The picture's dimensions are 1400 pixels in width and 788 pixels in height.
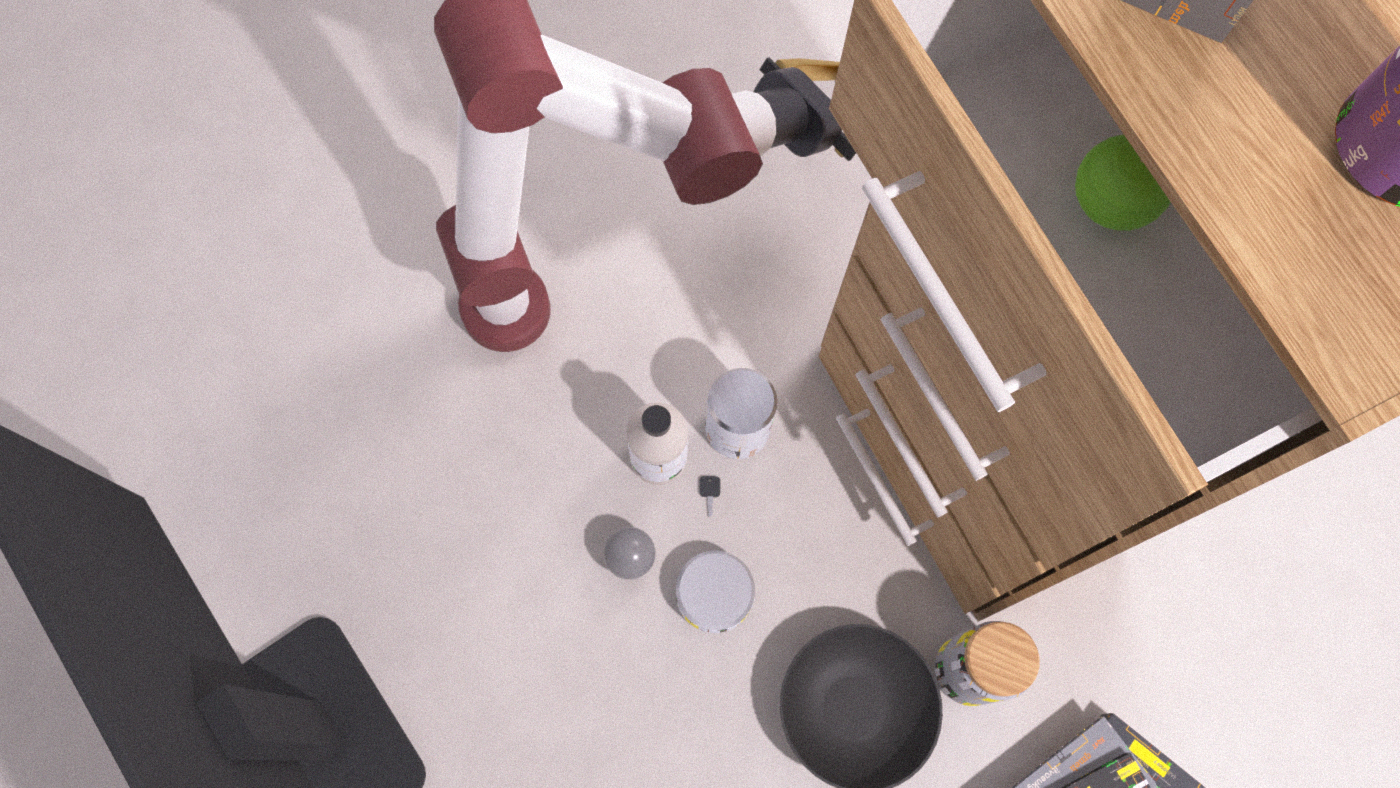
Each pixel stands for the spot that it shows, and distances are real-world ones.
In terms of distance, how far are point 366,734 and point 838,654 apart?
50.2 cm

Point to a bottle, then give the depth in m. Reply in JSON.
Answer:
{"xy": [657, 443], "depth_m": 1.175}

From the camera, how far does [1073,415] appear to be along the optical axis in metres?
0.637

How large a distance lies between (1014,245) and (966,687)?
2.103 ft

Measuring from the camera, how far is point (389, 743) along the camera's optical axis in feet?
3.900

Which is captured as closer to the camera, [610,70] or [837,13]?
[610,70]

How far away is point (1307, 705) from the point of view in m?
1.229

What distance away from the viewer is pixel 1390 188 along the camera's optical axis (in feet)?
1.916

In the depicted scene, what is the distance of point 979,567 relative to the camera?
112.6cm

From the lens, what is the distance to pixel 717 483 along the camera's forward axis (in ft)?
4.226

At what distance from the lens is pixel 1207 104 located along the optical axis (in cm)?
61.6

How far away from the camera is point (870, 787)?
3.786ft

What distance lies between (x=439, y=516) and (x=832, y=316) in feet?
1.598

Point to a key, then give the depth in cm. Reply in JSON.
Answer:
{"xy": [709, 490], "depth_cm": 128.5}

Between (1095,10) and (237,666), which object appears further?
(237,666)

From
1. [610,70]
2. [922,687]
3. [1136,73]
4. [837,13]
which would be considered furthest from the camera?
[837,13]

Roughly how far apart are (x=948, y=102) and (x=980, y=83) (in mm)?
172

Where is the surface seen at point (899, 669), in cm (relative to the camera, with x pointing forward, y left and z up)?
(121.5, -21.2, -29.3)

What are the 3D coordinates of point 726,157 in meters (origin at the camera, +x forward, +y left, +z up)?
(0.945, -0.022, 0.196)
